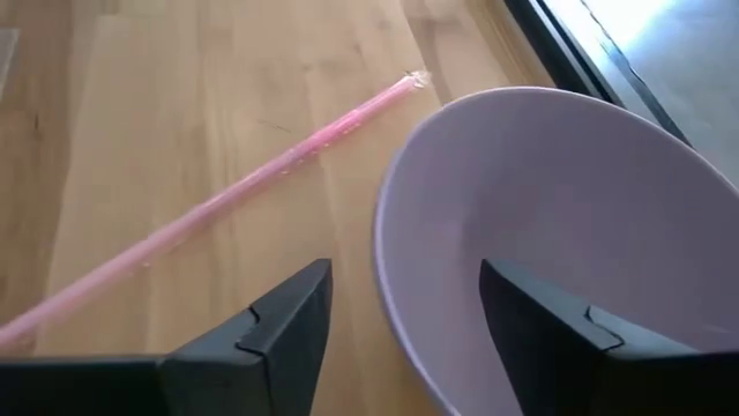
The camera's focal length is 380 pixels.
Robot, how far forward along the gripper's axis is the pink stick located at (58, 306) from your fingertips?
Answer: 4.4 cm
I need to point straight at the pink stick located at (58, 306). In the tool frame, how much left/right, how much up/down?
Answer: Left by 15.2 cm, down by 4.3 cm
